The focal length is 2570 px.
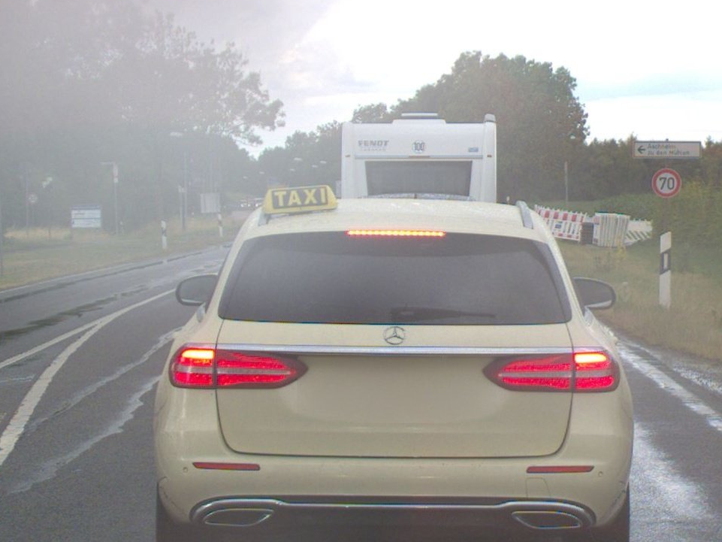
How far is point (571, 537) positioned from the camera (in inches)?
355

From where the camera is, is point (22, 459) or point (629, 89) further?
point (629, 89)

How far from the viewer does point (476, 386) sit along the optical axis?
357 inches

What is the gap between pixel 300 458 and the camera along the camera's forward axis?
9045 mm

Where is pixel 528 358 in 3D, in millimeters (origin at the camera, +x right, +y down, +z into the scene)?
(591, 304, 9055)

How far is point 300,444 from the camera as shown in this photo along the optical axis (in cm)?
902

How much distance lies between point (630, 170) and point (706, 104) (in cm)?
206

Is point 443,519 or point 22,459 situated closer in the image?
point 443,519

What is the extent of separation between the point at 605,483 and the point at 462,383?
0.61 m

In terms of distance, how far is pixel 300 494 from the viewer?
897 centimetres

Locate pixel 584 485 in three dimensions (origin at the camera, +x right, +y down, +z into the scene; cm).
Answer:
(78, 74, 896)

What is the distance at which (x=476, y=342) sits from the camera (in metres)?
9.05

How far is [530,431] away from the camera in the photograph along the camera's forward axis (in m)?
9.02

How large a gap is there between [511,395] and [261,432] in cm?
88

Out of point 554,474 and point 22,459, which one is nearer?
point 554,474

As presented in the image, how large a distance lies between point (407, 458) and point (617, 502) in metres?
0.76

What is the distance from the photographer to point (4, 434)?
16.1m

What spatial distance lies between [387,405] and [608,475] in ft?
2.67

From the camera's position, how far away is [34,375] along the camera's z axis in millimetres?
21282

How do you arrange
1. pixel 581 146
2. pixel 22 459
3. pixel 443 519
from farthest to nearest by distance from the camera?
pixel 581 146, pixel 22 459, pixel 443 519

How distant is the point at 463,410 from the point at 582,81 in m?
44.3

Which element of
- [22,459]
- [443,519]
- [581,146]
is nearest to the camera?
[443,519]

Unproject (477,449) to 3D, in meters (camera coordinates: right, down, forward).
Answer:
(0.41, 0.62, 9.03)
